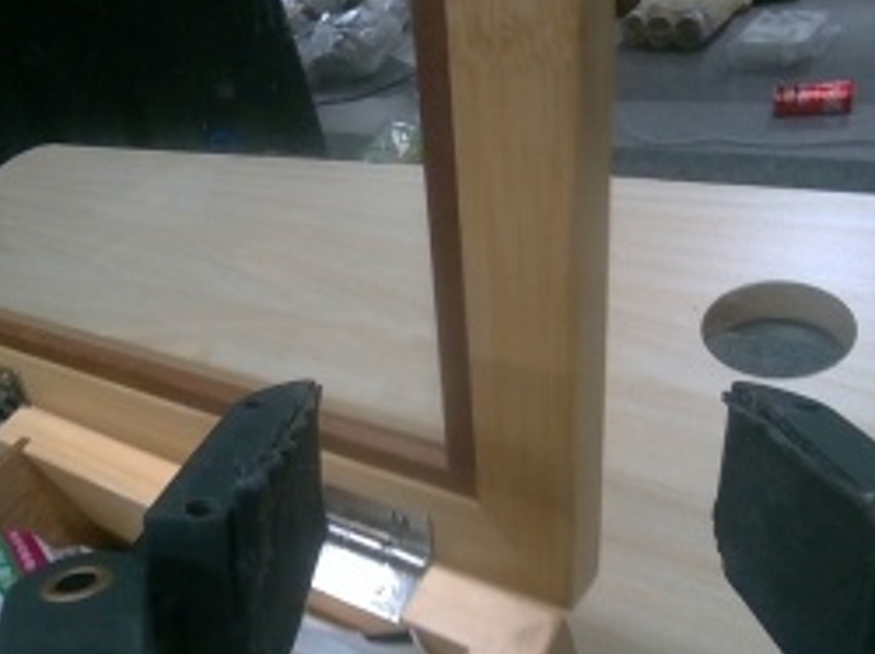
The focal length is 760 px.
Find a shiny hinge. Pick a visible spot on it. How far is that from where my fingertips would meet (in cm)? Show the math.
Where the fingertips would meet: pixel (510, 425), depth ≈ 11.2 cm
Shiny hinge: pixel (376, 547), depth ≈ 14.7 cm
Ahead = object depth − fingertip depth = 14.7 − 11.2 = 3.5 cm
Right of the fingertips ≈ -2.3 cm
Down from the fingertips ≈ 2.6 cm
Straight-line distance = √(ahead² + right² + down²) = √(3.5² + (-2.3)² + 2.6²) = 4.9 cm
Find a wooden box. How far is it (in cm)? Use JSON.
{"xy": [439, 274], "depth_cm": 11.4}
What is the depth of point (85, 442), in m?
0.189
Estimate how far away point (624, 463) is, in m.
0.238
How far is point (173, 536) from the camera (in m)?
0.067
